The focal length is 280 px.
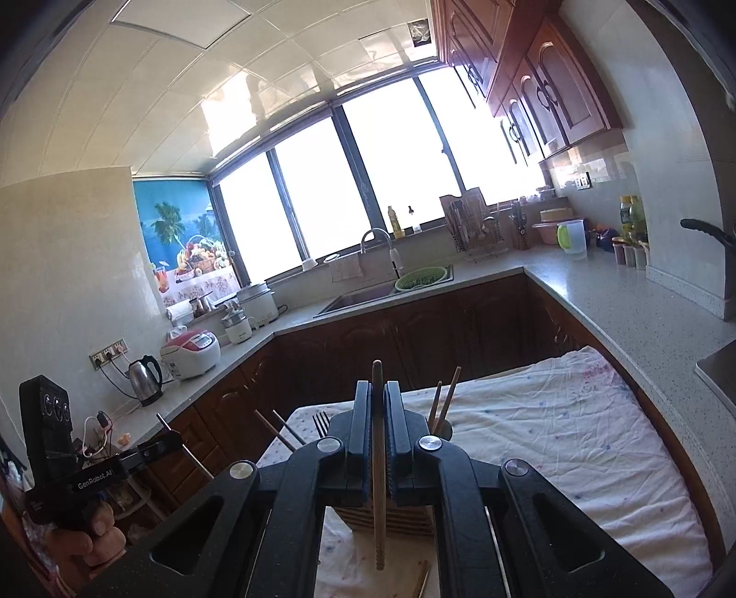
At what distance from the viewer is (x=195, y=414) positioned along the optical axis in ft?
3.26

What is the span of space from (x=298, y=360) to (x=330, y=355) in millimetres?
226

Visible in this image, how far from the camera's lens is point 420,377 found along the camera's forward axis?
1.48 metres

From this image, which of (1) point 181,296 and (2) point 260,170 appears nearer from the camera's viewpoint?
(1) point 181,296

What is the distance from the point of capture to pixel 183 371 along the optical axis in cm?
116.8

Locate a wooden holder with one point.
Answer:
[391,517]

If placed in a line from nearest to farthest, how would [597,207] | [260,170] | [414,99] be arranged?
[597,207], [414,99], [260,170]

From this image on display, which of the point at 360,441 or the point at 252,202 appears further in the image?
the point at 252,202

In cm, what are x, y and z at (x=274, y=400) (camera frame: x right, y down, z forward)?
(-56.3, 48.3, 149.5)

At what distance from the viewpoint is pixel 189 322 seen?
5.295ft

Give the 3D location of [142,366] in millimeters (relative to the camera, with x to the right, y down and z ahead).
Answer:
(-1154, 252, 1050)

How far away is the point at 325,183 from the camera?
2.00 m

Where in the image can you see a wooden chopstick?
[377,460]

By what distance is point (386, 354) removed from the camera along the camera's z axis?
4.868 ft

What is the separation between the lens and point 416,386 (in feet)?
4.93

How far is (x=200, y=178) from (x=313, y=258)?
4.571 ft

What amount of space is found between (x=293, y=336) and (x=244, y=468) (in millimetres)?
1594

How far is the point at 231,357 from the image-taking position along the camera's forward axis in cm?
139.1

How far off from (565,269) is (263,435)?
63.52 inches
